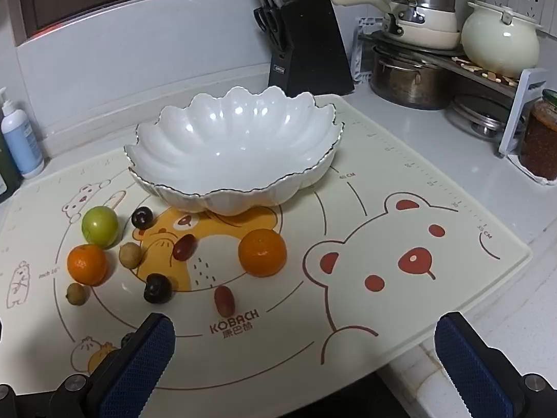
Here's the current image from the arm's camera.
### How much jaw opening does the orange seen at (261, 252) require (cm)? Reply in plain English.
The real width of the orange seen at (261, 252) is roughly 4.5 cm.

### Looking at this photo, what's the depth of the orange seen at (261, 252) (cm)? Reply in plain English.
In this image, the depth of the orange seen at (261, 252) is roughly 28.5 cm.

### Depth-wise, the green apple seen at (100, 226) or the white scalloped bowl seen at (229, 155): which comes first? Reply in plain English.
From the camera's viewpoint, the closer of the green apple seen at (100, 226) and the white scalloped bowl seen at (229, 155) is the green apple.

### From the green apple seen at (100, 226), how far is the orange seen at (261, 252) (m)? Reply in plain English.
A string stretched from the green apple seen at (100, 226) to the orange seen at (261, 252) would measure 0.188 m.

